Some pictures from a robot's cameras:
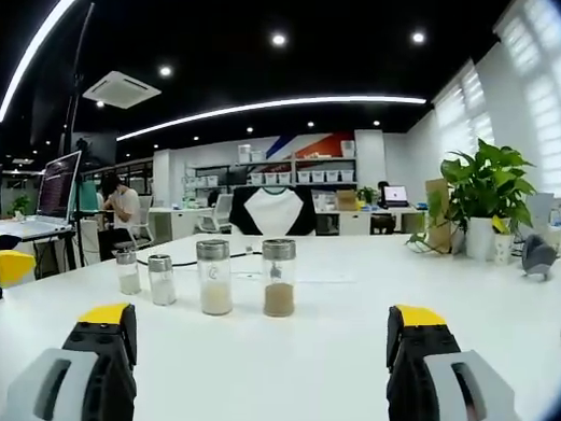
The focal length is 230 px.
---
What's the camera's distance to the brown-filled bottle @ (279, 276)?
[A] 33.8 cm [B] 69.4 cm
A
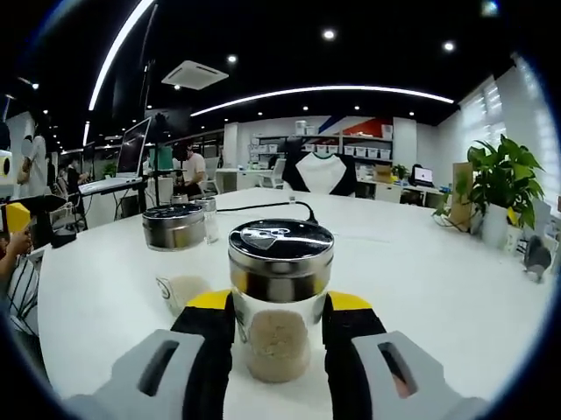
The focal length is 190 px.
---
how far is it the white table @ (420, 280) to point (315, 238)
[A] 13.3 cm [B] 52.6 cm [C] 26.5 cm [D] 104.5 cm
C
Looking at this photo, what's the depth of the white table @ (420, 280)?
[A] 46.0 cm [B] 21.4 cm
B
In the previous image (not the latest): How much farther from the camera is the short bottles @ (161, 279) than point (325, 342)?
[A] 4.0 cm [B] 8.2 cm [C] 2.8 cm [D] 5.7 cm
B
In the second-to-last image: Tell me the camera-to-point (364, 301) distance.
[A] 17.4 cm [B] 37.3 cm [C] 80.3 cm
B
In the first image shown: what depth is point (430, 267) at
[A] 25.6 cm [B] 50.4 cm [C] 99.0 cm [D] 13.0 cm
B
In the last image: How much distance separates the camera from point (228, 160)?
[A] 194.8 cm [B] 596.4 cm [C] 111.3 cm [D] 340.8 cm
B
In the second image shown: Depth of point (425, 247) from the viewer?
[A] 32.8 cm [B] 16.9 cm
A
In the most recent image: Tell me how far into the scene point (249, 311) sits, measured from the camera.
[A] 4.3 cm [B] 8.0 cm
B
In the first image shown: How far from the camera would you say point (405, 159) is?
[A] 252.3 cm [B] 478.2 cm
B
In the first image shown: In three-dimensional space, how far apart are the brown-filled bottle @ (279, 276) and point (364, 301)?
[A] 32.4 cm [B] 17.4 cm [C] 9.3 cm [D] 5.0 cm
B
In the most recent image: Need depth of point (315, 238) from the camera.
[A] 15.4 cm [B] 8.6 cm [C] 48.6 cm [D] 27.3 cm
B
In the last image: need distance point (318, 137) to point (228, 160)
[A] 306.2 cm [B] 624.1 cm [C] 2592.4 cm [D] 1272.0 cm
A
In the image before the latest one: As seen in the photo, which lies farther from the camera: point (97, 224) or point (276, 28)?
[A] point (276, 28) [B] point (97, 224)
A
